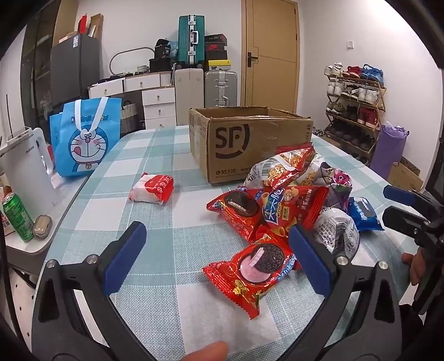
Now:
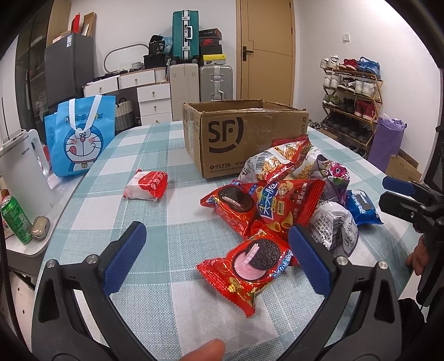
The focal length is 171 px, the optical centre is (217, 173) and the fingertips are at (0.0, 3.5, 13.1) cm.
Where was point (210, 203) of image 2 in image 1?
[216, 208]
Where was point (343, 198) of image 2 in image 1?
[345, 204]
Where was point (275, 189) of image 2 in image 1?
[280, 195]
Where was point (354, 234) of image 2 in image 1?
[355, 240]
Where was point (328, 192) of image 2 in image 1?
[331, 199]
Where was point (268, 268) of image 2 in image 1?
[272, 271]
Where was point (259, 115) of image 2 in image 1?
[265, 123]
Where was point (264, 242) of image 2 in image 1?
[269, 246]
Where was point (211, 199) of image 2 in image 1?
[217, 203]
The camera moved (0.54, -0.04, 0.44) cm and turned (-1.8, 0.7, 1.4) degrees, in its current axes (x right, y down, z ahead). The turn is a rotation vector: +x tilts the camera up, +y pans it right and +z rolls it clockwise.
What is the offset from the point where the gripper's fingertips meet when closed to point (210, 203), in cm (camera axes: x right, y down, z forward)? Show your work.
Match in image 1: (216, 208)
Lens distortion: small
Without the rotation = (216, 208) rotated by (1.8, -0.7, -1.4) degrees = (215, 202)
Shift in x = 215 - 210 = 5 px, too small to triangulate
Depth by eye ≈ 21.7 cm
Right of the camera = (x - centre x) · depth / focal length = (210 - 217) · 21.7 / 171 = -0.9 cm
Down from the camera = (y - centre y) · depth / focal length = (203 - 173) · 21.7 / 171 = 3.8 cm
Offset = (right, down, depth) - fingertips = (-0.9, 3.8, 21.7) - (0.0, 3.5, 13.1) = (-0.9, 0.3, 8.6) cm
Is that point where the fingertips would close? no
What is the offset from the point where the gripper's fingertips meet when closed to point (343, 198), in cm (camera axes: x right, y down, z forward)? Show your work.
Match in image 1: (345, 204)
Lens distortion: too large to triangulate
Depth by eye ≈ 18.1 cm
Right of the camera ≈ 16.9 cm
Down from the camera ≈ 3.4 cm
Offset = (right, down, depth) - fingertips = (16.9, 3.4, 18.1) - (0.0, 3.5, 13.1) = (16.9, -0.1, 5.0) cm
Is that point where the fingertips would close? no
